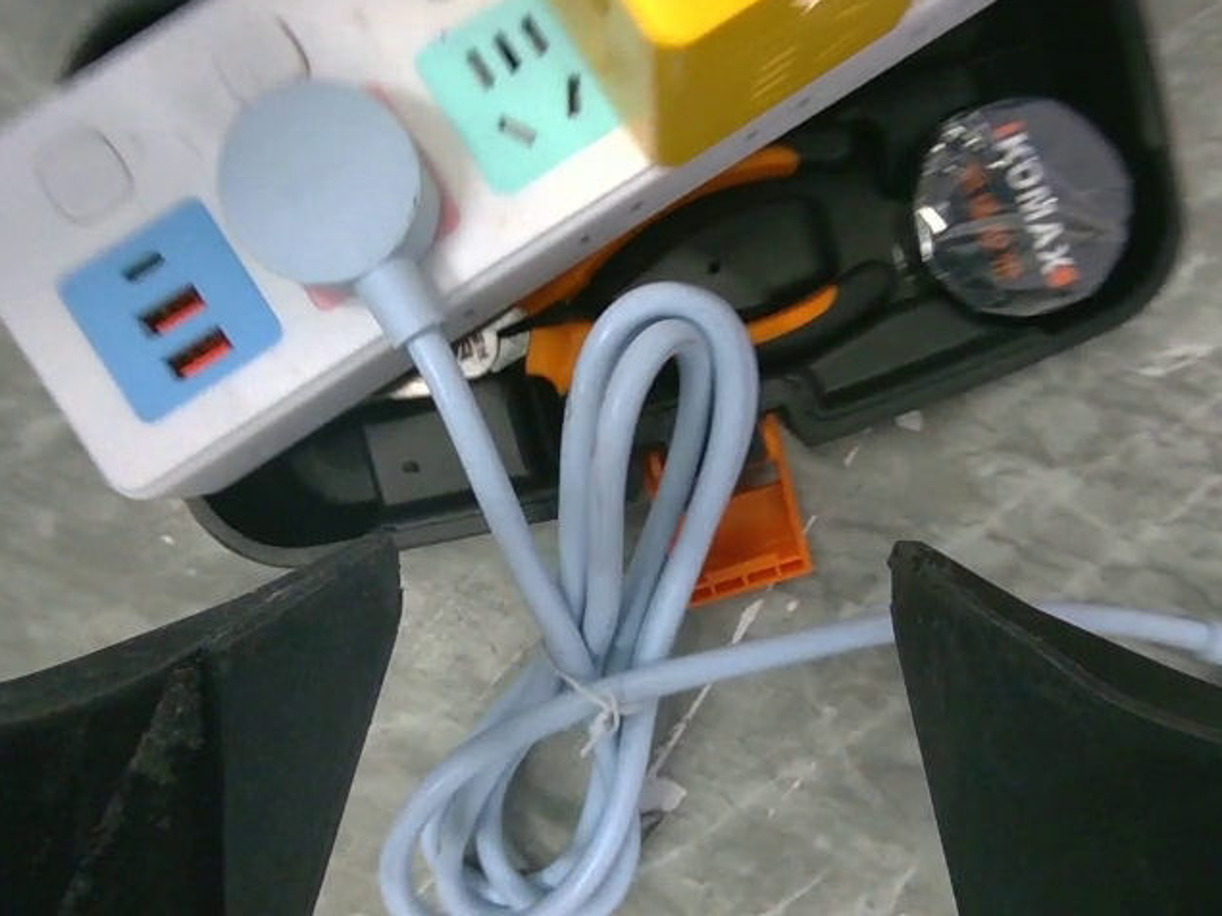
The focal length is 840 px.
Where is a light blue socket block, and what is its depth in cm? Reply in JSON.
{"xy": [104, 295], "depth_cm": 16.4}
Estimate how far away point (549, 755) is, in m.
0.233
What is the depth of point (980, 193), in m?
0.202
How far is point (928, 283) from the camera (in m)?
0.206
